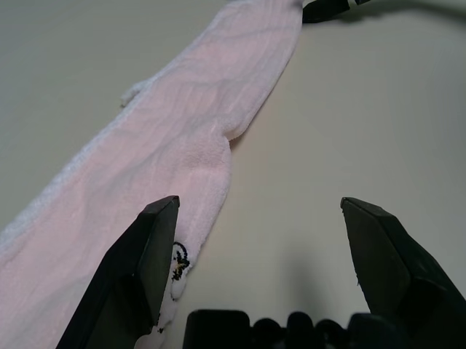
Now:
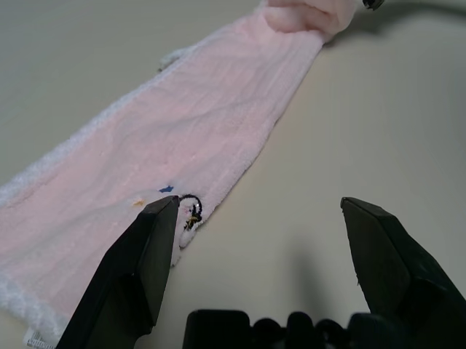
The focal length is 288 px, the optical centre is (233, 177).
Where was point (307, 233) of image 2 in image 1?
[292, 265]
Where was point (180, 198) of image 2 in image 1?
hidden
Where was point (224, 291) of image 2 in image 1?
hidden
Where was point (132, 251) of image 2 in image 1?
on the gripper
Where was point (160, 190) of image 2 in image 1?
hidden
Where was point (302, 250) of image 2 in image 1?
[287, 282]
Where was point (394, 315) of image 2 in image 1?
on the gripper
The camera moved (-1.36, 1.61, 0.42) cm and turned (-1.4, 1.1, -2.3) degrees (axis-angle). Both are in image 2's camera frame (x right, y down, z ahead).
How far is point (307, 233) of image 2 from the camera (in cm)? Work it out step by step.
In image 1: (292, 265)
Lens distortion: small
Corrected for the turn = (292, 265) rotated by (1.4, -1.1, 2.3) degrees = (282, 259)
Parallax in y = 259 - 233 = 26 px
Pixels from centre = 259 - 177 = 82 px
Depth = (focal length * move down - pixels from centre * move ahead) / parallax = (288 * 1.61 - 82 * 0.42) / 26 = (463.68 - 34.44) / 26 = 429.24 / 26 = 16.5 cm
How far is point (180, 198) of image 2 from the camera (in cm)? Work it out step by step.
In image 1: hidden, so can't triangulate
Depth ~ 17.3 cm
